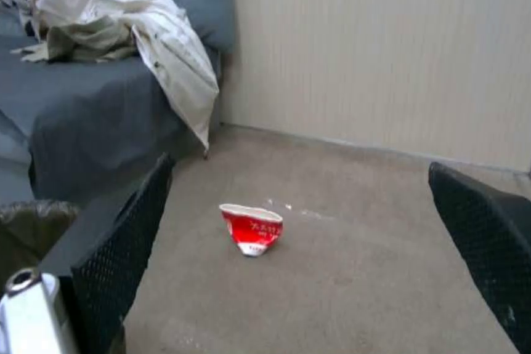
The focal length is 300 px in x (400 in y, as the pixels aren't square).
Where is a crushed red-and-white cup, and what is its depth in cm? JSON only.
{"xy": [254, 228], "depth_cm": 72.5}
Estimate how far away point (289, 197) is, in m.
0.907
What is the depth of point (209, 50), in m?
1.145
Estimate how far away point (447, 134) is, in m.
1.051
